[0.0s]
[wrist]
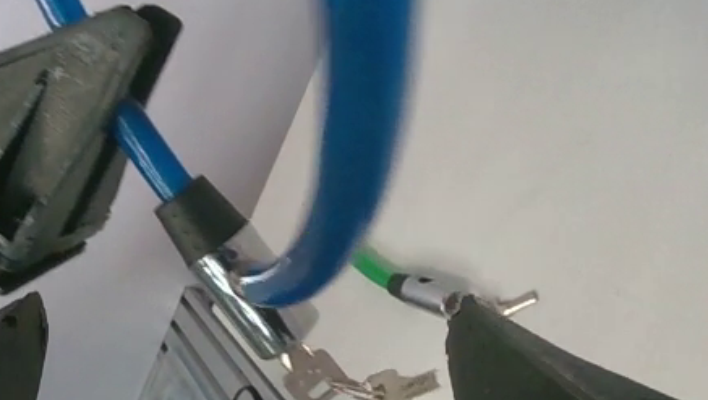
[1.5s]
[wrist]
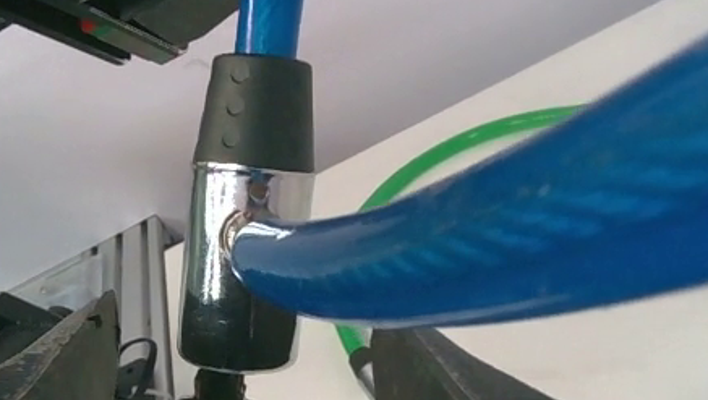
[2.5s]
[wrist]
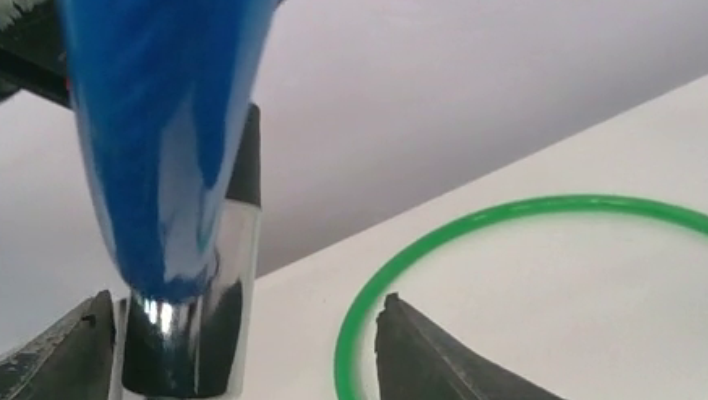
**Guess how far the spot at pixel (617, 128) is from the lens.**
66.3 cm

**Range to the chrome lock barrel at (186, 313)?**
12.5 cm

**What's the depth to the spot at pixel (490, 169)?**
74.6 cm

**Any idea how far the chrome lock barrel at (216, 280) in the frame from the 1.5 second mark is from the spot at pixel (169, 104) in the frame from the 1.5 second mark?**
56.2 cm

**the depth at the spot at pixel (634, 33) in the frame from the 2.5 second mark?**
72.1 cm

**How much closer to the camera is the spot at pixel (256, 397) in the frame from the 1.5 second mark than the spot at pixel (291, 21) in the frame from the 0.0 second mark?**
27.0 cm

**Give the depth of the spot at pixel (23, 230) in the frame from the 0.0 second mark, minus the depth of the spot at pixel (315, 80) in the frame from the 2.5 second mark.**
-45.8 cm

